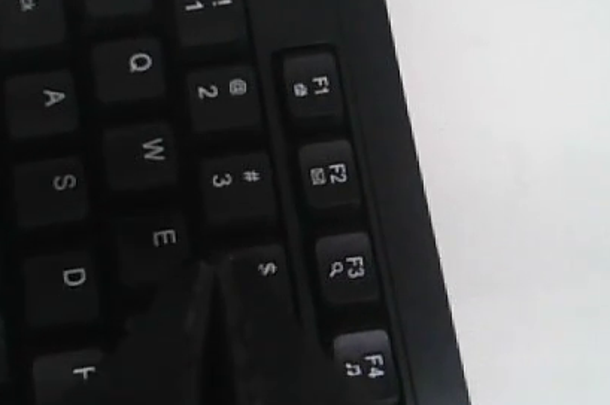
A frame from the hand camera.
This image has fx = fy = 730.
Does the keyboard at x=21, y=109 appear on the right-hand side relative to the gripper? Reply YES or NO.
NO

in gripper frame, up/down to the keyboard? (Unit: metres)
0.027 m up

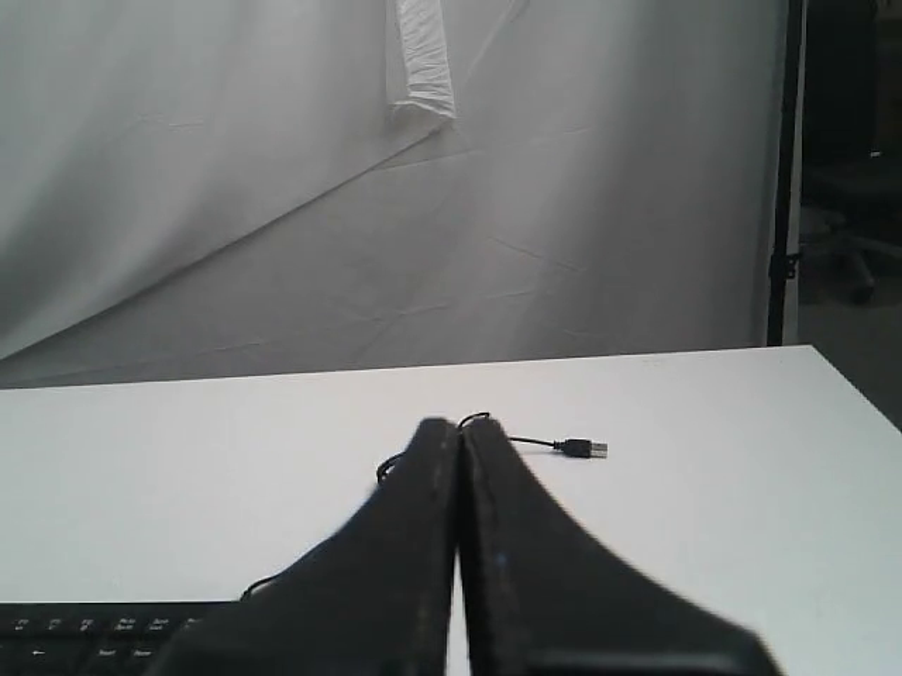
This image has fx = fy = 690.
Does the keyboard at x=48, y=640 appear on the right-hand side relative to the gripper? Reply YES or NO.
NO

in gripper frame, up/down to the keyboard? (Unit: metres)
0.200 m down

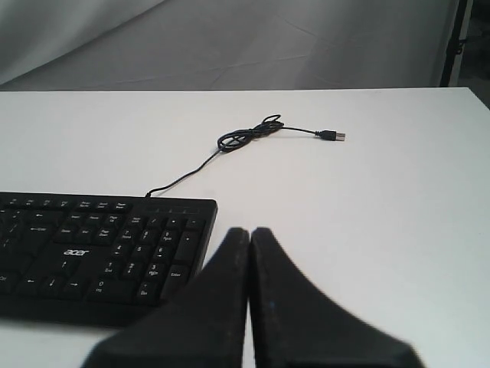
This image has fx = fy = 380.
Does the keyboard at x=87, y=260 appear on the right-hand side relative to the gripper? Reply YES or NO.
NO

